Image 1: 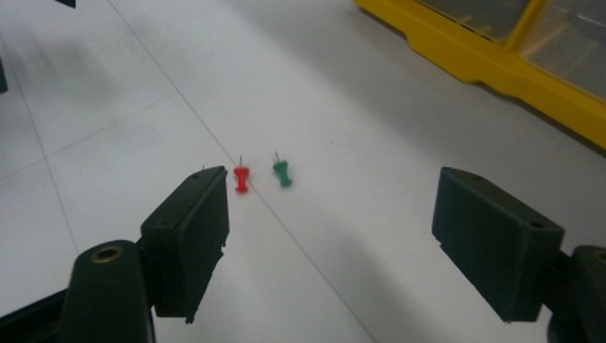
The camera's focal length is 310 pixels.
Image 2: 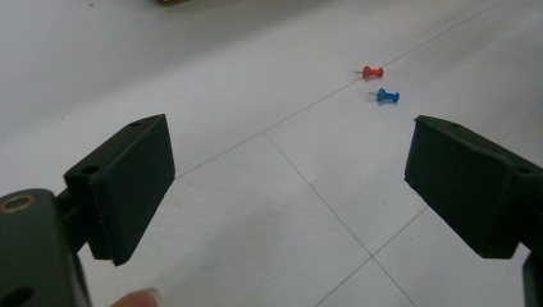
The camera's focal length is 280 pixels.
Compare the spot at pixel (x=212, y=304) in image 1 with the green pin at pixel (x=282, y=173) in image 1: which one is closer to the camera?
The nearer one is the spot at pixel (x=212, y=304) in image 1.
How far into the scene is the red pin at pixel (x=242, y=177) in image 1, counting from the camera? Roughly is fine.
The camera is 7 in from the red pin at pixel (x=242, y=177) in image 1.
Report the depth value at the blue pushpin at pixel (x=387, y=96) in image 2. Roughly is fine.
That's 7 in.
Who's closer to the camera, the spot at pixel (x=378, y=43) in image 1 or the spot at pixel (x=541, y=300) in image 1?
Should be the spot at pixel (x=541, y=300) in image 1.
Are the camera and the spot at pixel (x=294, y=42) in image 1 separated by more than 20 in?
nope
